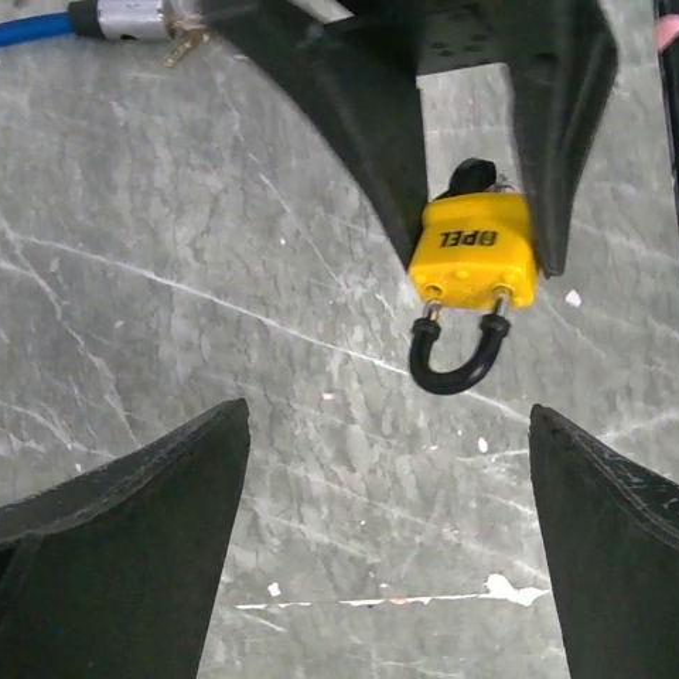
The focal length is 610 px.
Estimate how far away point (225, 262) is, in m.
0.37
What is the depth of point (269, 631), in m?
0.34
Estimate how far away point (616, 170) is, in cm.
39.6
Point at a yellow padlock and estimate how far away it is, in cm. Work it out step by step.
Position in the image: (474, 268)
Opposite edges: (415, 251), (534, 251)
Size in the image = 534 - 415 = 119 px
Physical size: about 4.3 cm
Distance = focal length * physical size / size in the image = 610 * 4.3 / 119 = 22.0 cm
